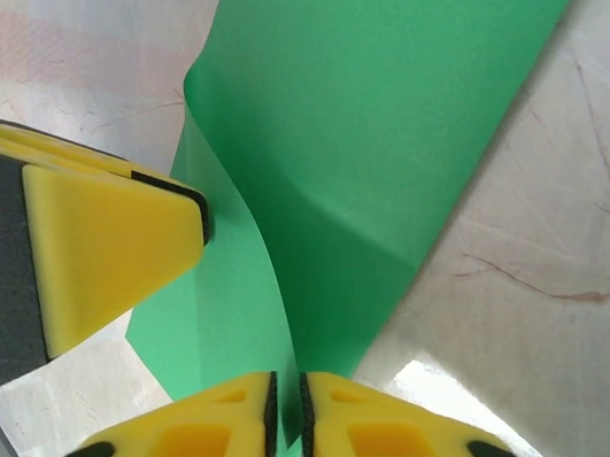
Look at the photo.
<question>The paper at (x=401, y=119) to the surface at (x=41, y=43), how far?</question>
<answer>20.2 cm</answer>
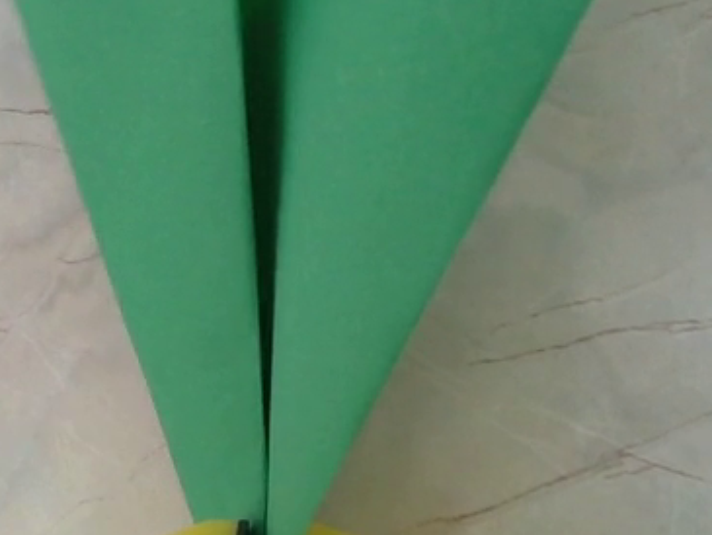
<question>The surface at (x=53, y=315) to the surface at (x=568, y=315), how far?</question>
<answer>7.0 cm</answer>
